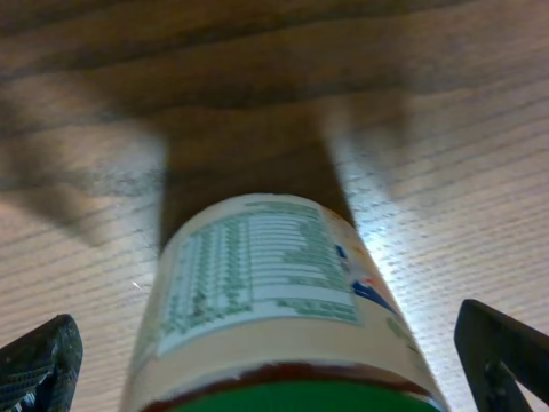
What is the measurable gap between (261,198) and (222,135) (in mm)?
20

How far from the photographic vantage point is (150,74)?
91mm

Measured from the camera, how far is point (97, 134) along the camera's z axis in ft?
0.318

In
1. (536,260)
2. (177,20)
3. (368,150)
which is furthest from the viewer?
(536,260)

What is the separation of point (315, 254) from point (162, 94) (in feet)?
0.182

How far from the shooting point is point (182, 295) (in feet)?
0.250

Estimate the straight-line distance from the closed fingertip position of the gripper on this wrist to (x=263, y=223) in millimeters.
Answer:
31

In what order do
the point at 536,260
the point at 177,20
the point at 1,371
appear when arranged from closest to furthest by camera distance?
the point at 1,371, the point at 177,20, the point at 536,260

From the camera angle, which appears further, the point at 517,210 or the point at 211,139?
the point at 517,210

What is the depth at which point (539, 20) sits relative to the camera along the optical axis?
0.094 meters

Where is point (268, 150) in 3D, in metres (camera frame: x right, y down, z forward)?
(-0.002, -0.015, 0.103)

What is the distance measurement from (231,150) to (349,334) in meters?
0.060

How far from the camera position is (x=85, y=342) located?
13.2 centimetres

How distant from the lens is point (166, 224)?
0.367 ft

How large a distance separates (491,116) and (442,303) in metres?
0.070

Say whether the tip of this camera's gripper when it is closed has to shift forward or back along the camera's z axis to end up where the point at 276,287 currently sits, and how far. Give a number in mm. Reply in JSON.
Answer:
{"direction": "back", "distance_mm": 26}

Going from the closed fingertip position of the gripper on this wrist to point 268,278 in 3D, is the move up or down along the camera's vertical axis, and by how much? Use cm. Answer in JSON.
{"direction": "up", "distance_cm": 2.0}

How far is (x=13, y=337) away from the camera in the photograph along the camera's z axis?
12.8 centimetres

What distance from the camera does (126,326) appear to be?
13.1 centimetres

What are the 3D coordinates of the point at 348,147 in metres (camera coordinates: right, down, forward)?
(0.021, -0.017, 0.105)

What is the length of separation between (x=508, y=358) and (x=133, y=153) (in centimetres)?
10.0

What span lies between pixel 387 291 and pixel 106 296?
9.1 cm

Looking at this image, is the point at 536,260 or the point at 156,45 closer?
the point at 156,45

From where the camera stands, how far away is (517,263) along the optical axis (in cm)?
13.3

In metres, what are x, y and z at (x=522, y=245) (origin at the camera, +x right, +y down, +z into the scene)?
(0.084, 0.013, 0.129)

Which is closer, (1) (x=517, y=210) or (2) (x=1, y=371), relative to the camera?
(2) (x=1, y=371)

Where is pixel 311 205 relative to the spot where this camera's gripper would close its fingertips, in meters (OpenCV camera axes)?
(0.014, -0.035, 0.010)
